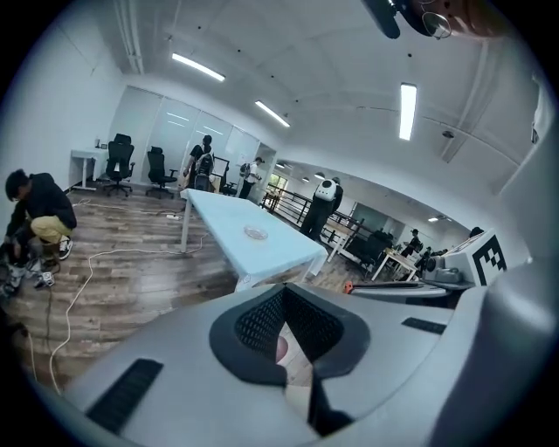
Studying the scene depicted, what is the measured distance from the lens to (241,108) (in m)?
3.216

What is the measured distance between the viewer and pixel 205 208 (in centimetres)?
87.9

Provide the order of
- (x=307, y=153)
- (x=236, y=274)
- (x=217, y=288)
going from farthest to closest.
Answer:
(x=307, y=153), (x=236, y=274), (x=217, y=288)

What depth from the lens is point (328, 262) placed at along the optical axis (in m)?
2.626

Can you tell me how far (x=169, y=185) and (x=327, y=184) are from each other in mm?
3835

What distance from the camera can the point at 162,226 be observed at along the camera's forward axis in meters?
1.529

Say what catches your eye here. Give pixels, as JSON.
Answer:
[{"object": "small glass plate", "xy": [255, 231]}, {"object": "person", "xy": [36, 213]}]

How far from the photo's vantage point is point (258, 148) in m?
4.297

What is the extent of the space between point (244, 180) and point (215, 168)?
1028 millimetres

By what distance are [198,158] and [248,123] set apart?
219.7 cm

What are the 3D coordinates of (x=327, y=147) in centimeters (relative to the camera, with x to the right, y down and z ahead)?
(143.8, -234.5, 367.8)

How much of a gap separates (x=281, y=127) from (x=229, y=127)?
202.5cm

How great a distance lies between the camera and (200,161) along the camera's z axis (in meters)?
2.521

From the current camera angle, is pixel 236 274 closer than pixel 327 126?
Yes

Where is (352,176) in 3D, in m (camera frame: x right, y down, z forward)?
(1.998, -1.270, 3.329)

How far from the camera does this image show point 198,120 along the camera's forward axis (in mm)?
2719

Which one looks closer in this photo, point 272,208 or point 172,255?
point 172,255

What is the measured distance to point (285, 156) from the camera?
478.0 cm
